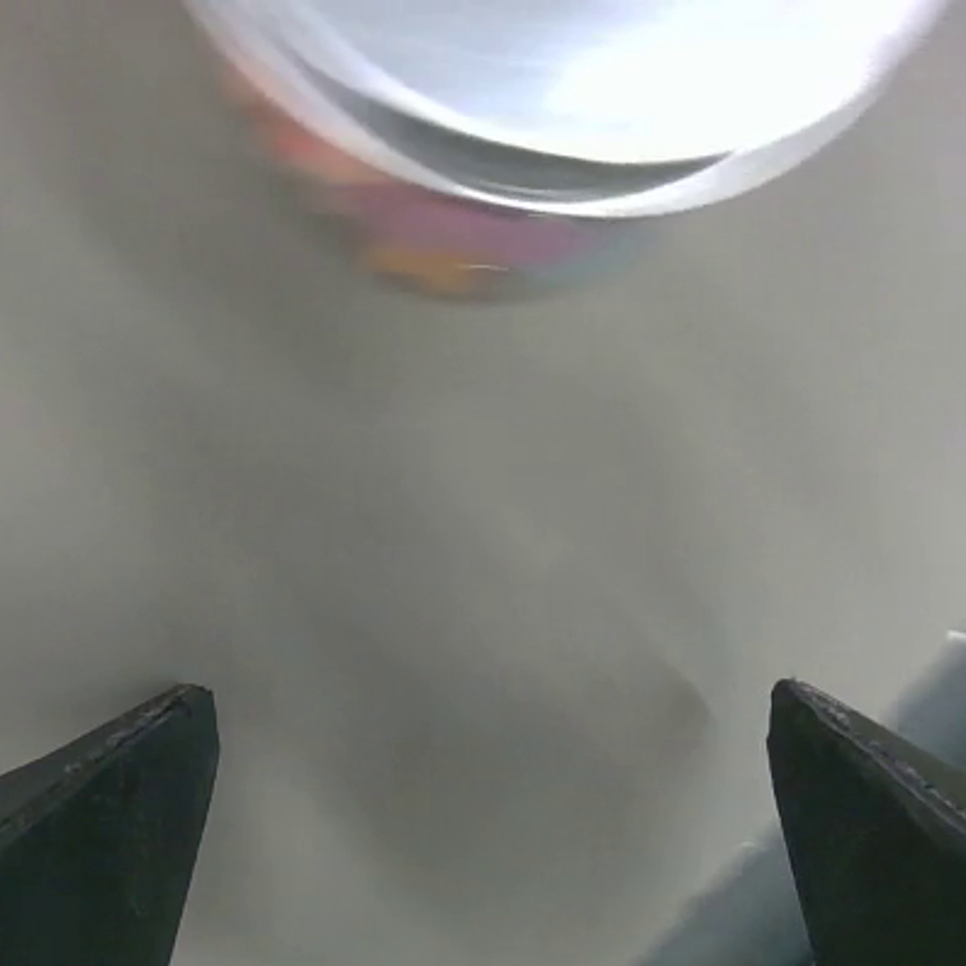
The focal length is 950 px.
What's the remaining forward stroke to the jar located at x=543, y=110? Approx. 0.9 centimetres.
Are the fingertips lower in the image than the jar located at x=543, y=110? Yes.
